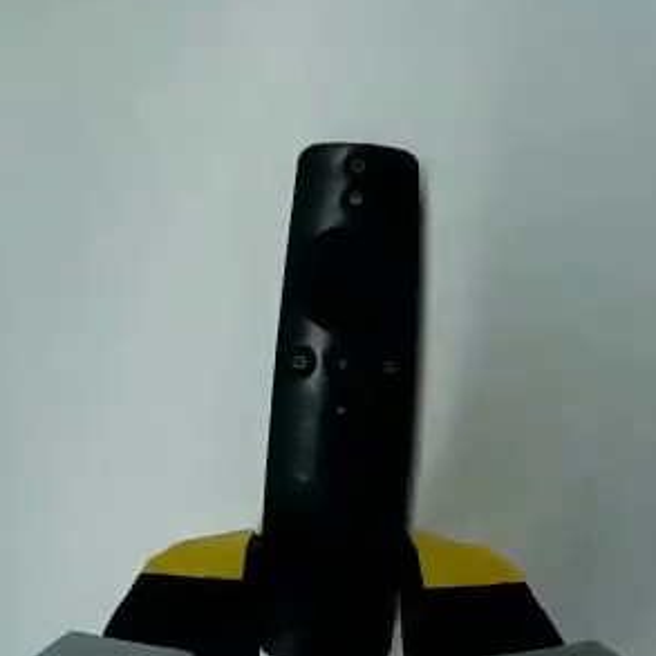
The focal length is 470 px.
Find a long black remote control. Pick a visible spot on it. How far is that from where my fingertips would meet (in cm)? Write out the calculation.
Where the fingertips would meet: at (324, 477), depth ≈ 12.4 cm
Long black remote control: at (334, 542), depth ≈ 10.3 cm
Forward = object depth - fingertip depth = 10.3 - 12.4 = -2.1 cm
Right of the fingertips ≈ 0.3 cm
Down from the fingertips ≈ 0.9 cm
Distance = √(forward² + right² + down²) = √((-2.1)² + 0.3² + 0.9²) = 2.3 cm
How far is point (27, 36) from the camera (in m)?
0.181
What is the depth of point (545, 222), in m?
0.149
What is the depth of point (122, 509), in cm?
13.2
